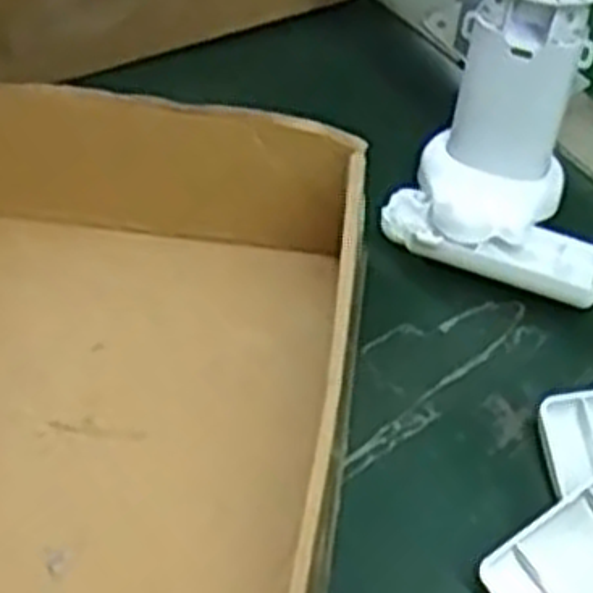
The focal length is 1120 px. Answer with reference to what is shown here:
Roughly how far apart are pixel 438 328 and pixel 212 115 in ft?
0.42

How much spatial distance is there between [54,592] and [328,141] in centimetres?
19.8

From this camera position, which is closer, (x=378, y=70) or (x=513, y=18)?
(x=513, y=18)

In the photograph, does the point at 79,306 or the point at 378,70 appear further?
the point at 378,70

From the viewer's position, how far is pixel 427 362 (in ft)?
1.50

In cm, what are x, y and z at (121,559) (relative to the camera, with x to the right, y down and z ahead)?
(-6.3, 9.5, 40.3)

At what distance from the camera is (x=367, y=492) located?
42.5 cm

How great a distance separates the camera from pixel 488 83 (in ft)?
1.50

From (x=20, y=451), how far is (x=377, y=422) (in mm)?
139

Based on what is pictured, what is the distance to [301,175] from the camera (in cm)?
45.6

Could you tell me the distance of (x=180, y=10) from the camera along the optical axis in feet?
1.72

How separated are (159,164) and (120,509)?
0.15 m

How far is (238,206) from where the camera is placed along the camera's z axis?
0.48m

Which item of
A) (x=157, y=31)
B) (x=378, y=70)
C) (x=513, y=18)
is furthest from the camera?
(x=378, y=70)

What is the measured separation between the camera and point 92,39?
52.4 cm

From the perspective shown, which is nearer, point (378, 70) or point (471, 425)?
point (471, 425)

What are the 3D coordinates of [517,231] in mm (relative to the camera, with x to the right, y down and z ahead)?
(95, -28, 478)

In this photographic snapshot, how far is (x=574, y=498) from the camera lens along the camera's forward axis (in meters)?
0.40

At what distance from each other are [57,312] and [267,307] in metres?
0.09

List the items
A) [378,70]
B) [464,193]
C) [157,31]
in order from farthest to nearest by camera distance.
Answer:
1. [378,70]
2. [157,31]
3. [464,193]

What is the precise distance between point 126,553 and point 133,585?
13 mm

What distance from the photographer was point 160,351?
45.1cm

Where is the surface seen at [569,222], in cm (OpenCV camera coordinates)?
(12.1, -3.3, 49.4)
